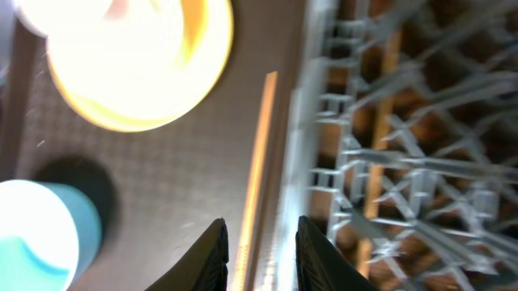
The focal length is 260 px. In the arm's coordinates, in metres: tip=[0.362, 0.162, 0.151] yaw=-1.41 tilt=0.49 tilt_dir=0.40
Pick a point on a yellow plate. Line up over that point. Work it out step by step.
Yellow plate: at (207, 13)
Spot straight below the gripper: (278, 189)
Offset right in the picture ≈ -0.069 m
Offset up in the picture ≈ 0.170 m
Picture right, in the arm's axes = (cos(yaw), sin(yaw)) = (cos(-1.41), sin(-1.41)) = (0.160, -0.987)
Picture up, in the arm's axes = (-sin(yaw), cos(yaw)) = (0.987, 0.160)
Move = offset right × picture right + offset up × picture up = -0.069 × (0.160, -0.987) + 0.170 × (0.987, 0.160) = (0.157, 0.095) m
Goal = tip + move = (0.362, 0.162) + (0.157, 0.095) = (0.519, 0.257) m
Distance to move = √(0.157² + 0.095²) = 0.184 m
Lined up to begin with (within 0.02 m)? 0.184 ≥ 0.02, so no
